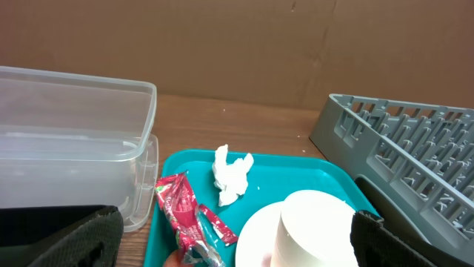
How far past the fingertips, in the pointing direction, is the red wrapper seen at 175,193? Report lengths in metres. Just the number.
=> 0.151
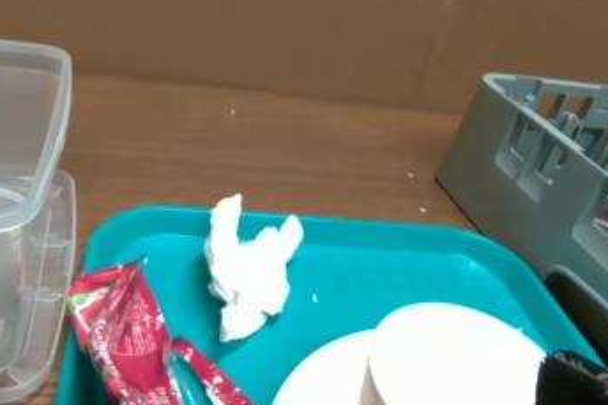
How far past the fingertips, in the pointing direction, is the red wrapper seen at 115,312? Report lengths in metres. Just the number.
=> 0.150
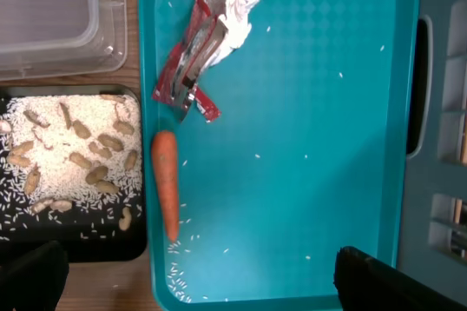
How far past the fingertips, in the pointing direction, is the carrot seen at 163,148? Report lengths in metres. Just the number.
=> 0.200
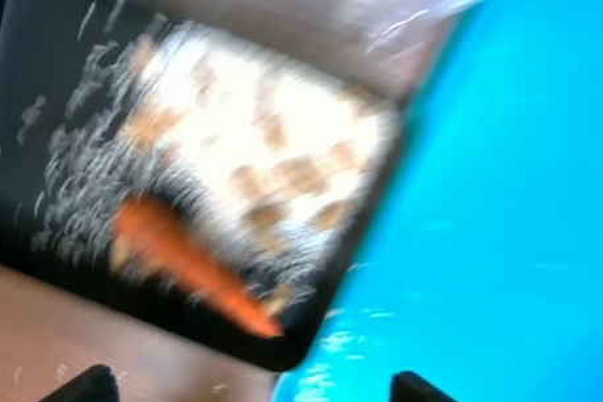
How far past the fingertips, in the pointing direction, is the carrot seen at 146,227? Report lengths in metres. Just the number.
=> 0.193
